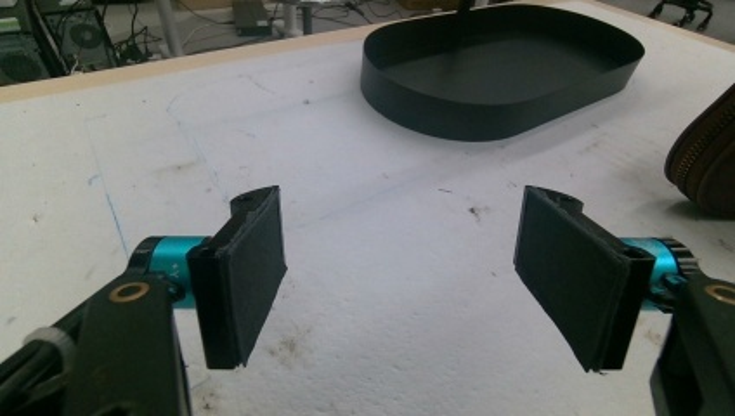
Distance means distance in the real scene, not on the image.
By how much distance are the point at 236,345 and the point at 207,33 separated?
2.153m

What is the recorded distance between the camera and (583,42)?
413 millimetres

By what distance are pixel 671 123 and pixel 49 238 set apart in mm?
442

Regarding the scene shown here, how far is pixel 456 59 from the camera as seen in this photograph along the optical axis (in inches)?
14.64

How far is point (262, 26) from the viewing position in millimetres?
1910

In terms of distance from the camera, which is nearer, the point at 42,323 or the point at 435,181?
the point at 42,323

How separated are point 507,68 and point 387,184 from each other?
0.224 m

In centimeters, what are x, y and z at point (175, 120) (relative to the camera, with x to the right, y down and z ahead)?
(-13.4, -6.1, 26.1)

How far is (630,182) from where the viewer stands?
251mm

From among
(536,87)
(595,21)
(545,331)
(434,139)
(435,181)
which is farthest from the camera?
(595,21)

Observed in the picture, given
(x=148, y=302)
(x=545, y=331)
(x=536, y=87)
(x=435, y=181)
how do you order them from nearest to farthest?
(x=148, y=302) < (x=545, y=331) < (x=435, y=181) < (x=536, y=87)

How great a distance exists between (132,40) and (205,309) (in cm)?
191.9

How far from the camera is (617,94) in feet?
1.144

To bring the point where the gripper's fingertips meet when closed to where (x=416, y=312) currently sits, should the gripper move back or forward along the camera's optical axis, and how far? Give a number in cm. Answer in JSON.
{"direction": "forward", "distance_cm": 5.6}

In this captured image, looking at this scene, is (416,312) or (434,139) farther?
(434,139)

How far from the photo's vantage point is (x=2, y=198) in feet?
0.653

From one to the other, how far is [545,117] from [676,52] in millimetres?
293

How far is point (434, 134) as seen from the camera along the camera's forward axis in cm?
26.9

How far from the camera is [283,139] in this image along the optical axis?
0.255 meters

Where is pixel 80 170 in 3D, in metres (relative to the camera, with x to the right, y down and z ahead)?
(-0.168, -0.022, 0.218)

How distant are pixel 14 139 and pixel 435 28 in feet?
1.132

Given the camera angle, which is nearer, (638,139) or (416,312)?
(416,312)

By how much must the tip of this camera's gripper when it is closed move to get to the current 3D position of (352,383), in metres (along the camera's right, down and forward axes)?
(-0.015, 0.061, 0.032)

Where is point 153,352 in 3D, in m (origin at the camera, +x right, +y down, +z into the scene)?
(-0.030, 0.020, 0.053)

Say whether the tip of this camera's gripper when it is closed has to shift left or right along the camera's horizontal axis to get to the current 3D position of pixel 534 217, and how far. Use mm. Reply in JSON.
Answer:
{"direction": "right", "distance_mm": 37}

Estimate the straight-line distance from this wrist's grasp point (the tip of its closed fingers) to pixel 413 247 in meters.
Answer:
0.085

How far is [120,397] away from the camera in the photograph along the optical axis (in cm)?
4.6
